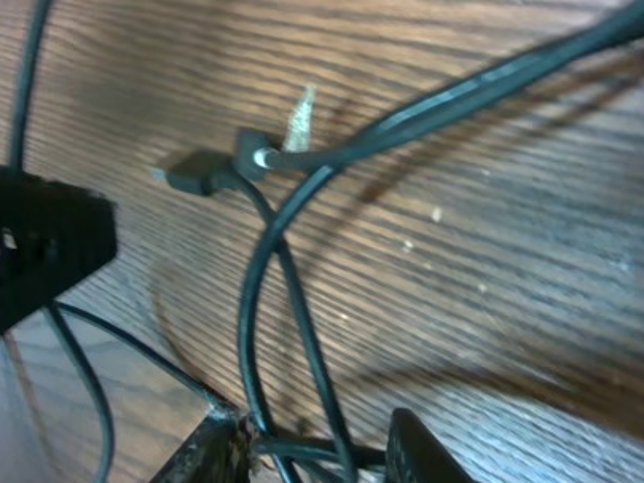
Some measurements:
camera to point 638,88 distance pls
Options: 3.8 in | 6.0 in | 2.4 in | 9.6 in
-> 3.8 in
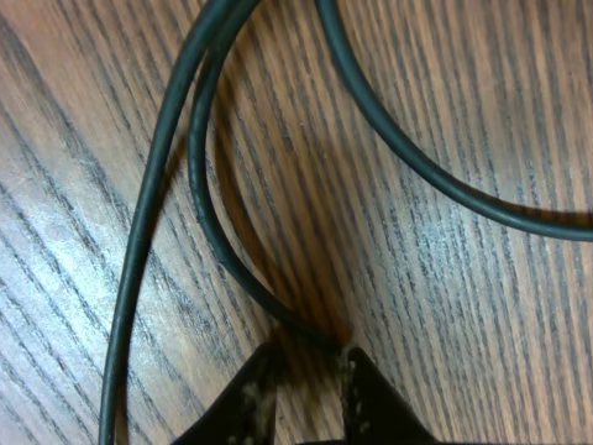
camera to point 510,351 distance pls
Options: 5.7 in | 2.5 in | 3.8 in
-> 3.8 in
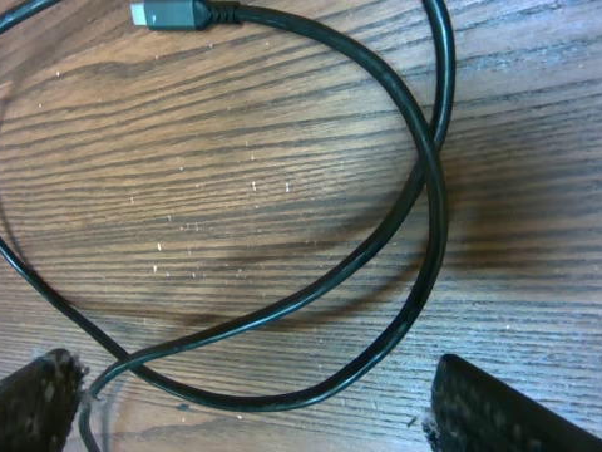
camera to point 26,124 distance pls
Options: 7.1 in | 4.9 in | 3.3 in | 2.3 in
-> 7.1 in
